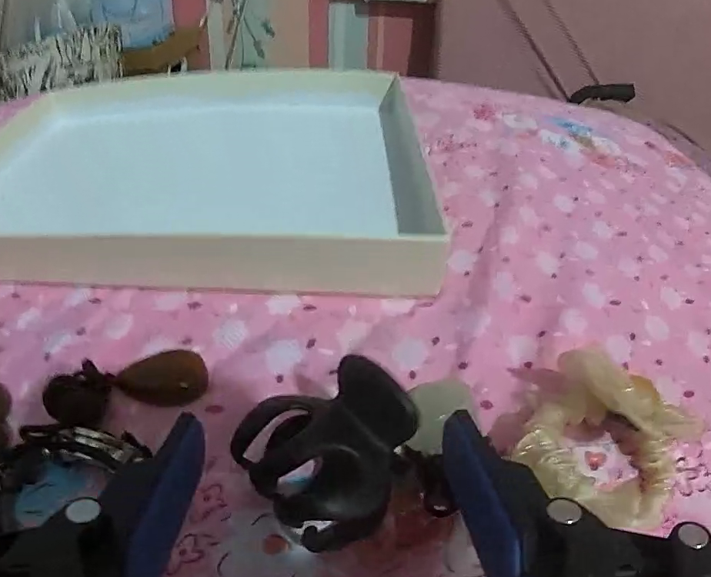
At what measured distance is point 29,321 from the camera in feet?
0.623

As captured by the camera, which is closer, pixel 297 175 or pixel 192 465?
pixel 192 465

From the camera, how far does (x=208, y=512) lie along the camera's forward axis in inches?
5.30

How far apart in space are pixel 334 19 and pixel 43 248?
39.40 inches

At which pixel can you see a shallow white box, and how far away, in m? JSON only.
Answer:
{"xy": [166, 266], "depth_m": 0.199}

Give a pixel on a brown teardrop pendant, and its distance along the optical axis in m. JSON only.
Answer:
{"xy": [166, 378], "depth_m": 0.167}

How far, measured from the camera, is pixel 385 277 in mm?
208

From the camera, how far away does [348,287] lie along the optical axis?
0.693 ft

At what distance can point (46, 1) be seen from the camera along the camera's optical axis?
2.428 feet

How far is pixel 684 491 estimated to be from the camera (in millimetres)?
141

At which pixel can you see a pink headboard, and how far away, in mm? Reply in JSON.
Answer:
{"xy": [666, 35], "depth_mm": 840}

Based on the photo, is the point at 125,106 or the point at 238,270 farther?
the point at 125,106

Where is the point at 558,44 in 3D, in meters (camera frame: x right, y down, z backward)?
(0.453, -0.531, -0.873)

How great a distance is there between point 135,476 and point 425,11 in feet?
3.723

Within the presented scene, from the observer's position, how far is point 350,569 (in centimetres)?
12.4

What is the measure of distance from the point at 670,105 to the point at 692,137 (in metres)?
0.117

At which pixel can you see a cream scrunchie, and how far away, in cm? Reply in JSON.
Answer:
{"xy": [605, 443], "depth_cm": 15.9}

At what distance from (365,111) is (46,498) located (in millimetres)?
357

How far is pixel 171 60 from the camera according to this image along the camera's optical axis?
870mm

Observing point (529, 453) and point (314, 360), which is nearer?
point (529, 453)

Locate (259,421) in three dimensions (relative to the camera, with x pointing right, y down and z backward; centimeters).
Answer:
(-2.7, 3.7, -12.8)
